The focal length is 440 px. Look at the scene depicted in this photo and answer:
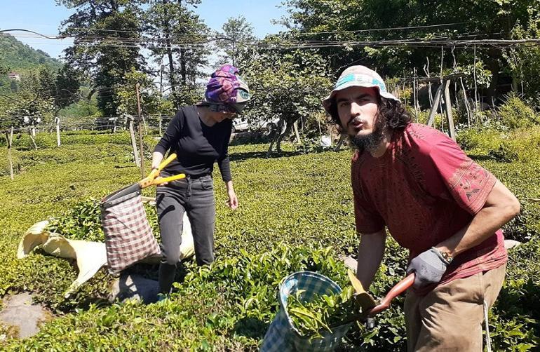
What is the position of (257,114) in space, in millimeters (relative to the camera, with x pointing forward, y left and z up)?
(16406, 481, 2273)

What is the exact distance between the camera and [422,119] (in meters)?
17.5

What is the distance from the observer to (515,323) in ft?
8.48

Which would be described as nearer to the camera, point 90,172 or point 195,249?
point 195,249

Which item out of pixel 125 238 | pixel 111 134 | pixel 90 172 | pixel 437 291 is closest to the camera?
pixel 437 291

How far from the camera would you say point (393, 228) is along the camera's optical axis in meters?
2.10

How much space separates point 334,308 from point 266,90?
14.4m

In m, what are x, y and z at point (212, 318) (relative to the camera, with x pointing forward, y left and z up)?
(2.96, 0.38, -0.95)

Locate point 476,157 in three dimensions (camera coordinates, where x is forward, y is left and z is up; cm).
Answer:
(1143, -533, 48)

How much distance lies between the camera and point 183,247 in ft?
14.5

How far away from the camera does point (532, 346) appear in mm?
2391

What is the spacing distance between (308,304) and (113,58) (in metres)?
40.9

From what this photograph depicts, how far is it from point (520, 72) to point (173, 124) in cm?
1933

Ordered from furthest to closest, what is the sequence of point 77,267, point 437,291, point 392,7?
point 392,7 > point 77,267 > point 437,291

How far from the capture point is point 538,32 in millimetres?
18672

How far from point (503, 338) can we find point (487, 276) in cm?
83

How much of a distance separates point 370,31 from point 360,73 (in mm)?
25995

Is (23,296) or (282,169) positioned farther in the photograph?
(282,169)

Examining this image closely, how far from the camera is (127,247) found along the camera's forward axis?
11.5 feet

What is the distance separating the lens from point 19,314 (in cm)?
367

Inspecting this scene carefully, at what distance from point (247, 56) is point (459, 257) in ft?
62.8

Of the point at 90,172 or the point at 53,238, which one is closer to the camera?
the point at 53,238

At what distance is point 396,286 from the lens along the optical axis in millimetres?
1784
